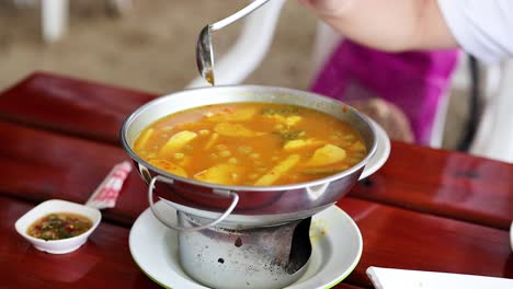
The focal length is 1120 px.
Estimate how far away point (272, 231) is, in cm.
104.3
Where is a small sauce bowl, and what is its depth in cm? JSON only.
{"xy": [56, 209], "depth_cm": 117.2}
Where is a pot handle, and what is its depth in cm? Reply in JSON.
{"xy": [192, 228], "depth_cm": 99.8}
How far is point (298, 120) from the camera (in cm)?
115.4
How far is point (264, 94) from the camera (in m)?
1.186
